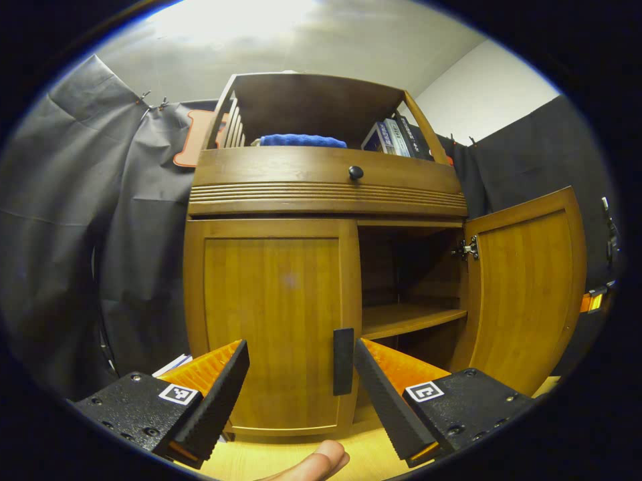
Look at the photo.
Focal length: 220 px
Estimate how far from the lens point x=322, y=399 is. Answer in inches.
10.9 inches.
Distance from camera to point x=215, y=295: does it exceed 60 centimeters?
No.
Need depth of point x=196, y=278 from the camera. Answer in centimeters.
27.4 centimeters.
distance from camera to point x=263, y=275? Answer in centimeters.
30.0 centimeters.
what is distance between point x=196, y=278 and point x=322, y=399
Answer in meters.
0.321 meters.
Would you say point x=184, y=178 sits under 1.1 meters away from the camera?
Yes.
